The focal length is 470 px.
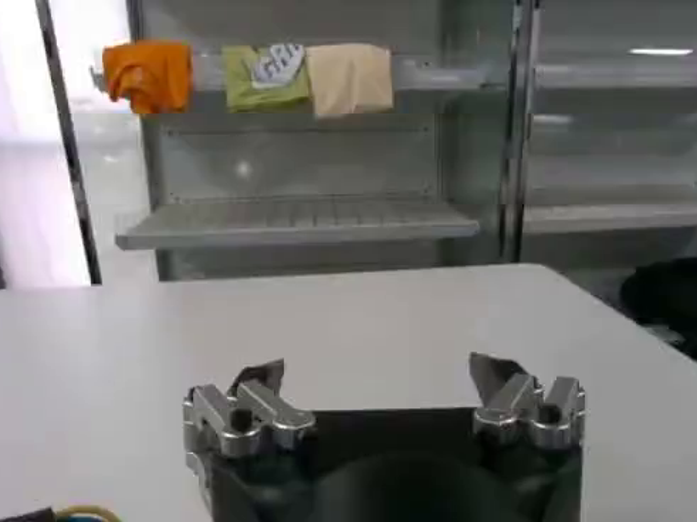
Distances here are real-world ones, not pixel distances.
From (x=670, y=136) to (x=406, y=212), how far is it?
0.997 m

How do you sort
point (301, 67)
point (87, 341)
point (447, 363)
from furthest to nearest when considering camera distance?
point (301, 67) > point (87, 341) > point (447, 363)

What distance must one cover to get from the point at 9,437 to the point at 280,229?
2.841ft

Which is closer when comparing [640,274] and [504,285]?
[504,285]

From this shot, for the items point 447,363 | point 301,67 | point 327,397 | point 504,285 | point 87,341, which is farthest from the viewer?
point 301,67

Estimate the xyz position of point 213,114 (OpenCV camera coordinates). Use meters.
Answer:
(-0.406, -0.443, 1.447)

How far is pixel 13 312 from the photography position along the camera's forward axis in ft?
1.804

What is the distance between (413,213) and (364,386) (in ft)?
3.149

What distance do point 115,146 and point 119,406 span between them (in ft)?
4.335

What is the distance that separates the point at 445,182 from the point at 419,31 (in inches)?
18.30

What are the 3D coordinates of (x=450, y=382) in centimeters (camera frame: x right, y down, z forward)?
(8.6, 10.1, 38.7)

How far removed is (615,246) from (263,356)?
5.157 feet

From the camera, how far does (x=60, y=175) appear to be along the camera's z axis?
66.80 inches

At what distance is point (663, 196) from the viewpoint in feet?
4.811

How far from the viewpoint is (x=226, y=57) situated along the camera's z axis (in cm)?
107.3

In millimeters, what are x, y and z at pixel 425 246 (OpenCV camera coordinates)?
(259, -49, 1572)

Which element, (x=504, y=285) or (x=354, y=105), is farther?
(x=354, y=105)

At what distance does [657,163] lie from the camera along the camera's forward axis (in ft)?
5.133

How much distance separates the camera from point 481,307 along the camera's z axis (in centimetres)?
53.4

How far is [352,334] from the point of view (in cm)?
47.8

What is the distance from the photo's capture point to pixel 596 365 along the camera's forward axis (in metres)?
0.404

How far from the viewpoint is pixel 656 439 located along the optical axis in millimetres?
307

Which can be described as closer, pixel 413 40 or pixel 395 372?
pixel 395 372
